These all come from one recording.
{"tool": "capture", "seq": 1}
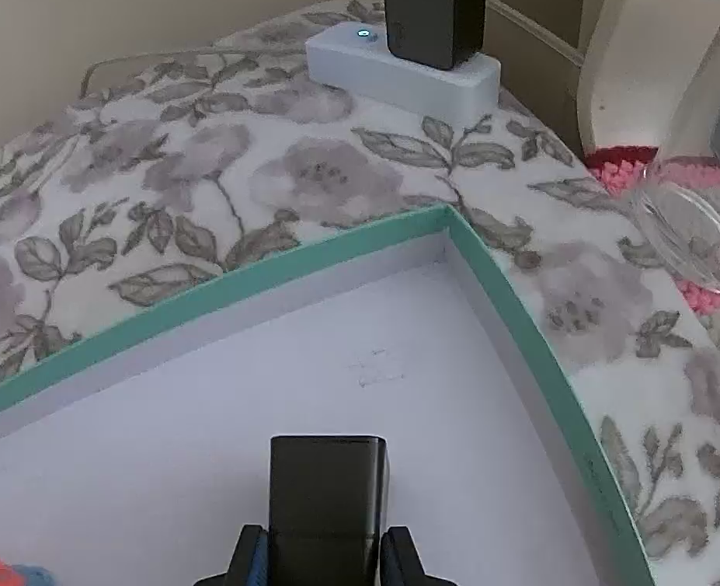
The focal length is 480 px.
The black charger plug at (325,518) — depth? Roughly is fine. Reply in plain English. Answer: It's about 11 cm away.
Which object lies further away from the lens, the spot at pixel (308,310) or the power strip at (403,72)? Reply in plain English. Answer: the power strip at (403,72)
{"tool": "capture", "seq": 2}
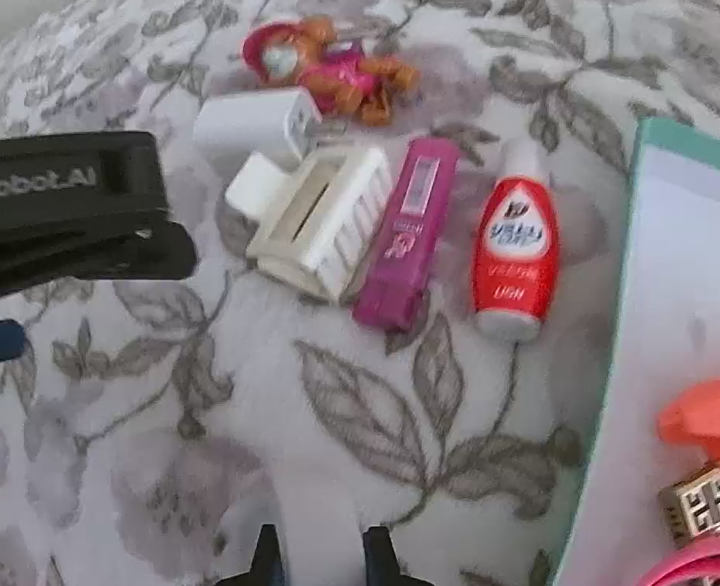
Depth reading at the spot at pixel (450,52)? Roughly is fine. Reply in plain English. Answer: Roughly 20 cm.
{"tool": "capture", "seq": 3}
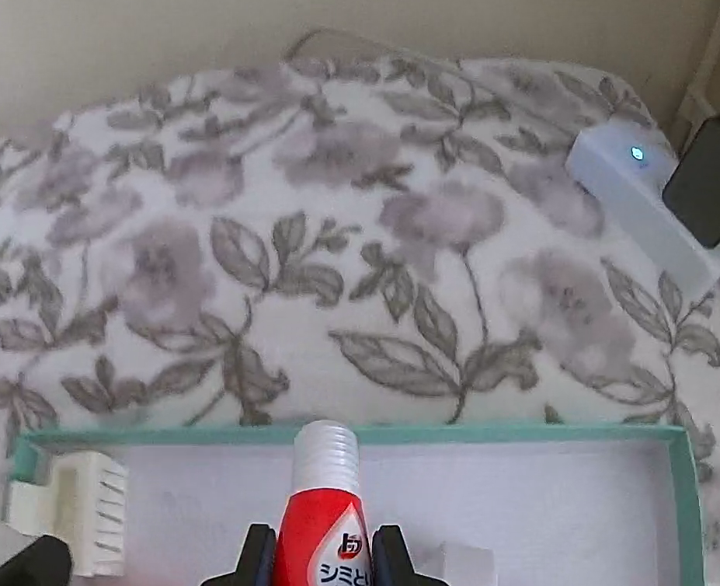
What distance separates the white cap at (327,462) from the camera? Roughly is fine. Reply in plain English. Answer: Roughly 12 cm.
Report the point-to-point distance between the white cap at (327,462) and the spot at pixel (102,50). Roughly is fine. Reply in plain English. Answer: approx 42 cm
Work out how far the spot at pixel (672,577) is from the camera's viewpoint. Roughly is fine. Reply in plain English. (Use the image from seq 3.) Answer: The camera is 14 cm from the spot at pixel (672,577).
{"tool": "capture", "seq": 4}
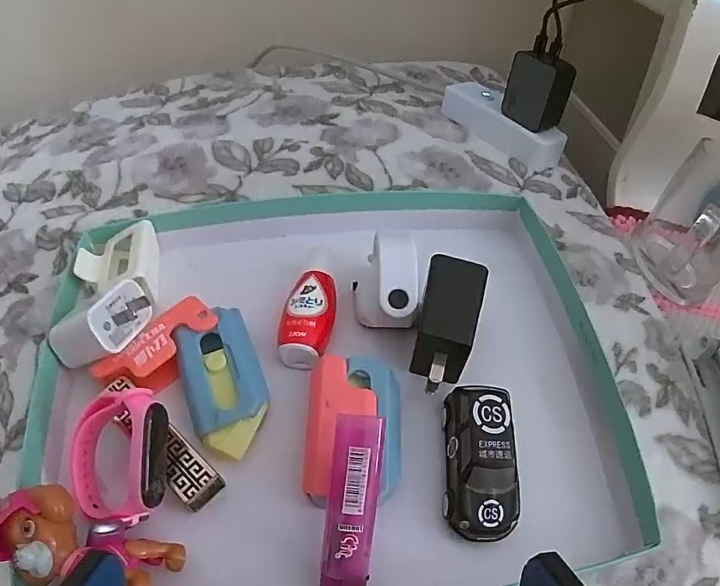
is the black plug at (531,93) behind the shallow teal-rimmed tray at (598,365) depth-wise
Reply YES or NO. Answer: YES
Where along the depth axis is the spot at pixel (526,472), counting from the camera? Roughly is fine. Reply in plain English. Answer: Looks like 21 cm.
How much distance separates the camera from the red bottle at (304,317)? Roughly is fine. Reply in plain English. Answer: 24 cm from the camera.
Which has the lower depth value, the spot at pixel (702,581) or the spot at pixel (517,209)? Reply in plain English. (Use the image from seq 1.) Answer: The spot at pixel (702,581) sits closer.
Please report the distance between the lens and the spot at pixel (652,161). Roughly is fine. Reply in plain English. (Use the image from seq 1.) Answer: Roughly 24 cm.
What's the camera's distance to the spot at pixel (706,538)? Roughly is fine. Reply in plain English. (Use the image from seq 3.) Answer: Roughly 16 cm from the viewpoint.
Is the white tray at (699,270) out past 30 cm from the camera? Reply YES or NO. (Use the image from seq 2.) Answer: NO
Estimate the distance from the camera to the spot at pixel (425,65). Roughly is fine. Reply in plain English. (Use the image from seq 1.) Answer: Roughly 25 cm.
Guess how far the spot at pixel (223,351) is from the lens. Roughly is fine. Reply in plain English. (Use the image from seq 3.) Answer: Close to 22 cm.
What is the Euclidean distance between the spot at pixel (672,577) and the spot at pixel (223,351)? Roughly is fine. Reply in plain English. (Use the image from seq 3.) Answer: Just about 23 cm.
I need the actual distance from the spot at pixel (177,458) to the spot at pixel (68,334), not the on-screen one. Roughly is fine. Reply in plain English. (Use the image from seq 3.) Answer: Around 11 cm, point to point.
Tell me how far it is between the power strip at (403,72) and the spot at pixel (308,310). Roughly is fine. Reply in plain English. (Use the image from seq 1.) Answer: Close to 16 cm.
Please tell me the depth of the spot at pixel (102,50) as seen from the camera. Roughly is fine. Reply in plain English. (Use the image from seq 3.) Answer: Estimated at 35 cm.
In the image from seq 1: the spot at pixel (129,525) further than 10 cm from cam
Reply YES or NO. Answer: YES
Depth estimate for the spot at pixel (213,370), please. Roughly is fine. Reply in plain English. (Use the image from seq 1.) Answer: 18 cm or so.
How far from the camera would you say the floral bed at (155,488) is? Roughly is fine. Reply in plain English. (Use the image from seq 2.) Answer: Roughly 16 cm.
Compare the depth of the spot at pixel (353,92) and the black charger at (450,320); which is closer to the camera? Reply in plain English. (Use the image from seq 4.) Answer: That would be the black charger at (450,320).
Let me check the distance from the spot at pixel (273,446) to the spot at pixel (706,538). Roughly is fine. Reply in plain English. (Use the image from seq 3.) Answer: I get 21 cm.
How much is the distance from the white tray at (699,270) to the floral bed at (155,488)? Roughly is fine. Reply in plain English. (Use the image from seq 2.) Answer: About 22 cm.
